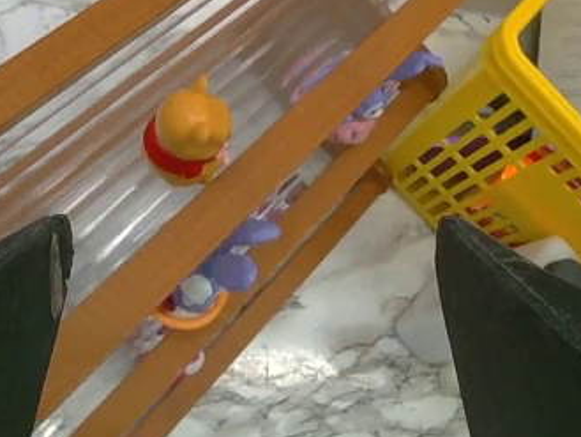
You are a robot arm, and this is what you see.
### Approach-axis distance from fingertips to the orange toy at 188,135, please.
7.1 cm

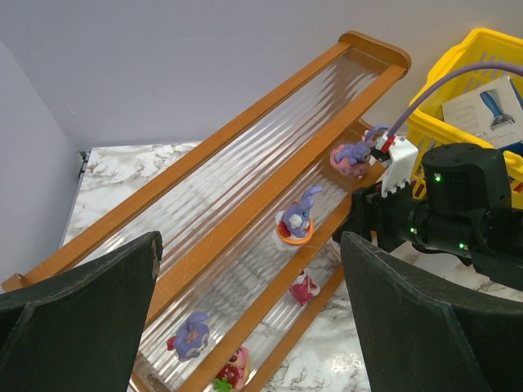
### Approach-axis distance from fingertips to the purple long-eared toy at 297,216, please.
13.8 cm

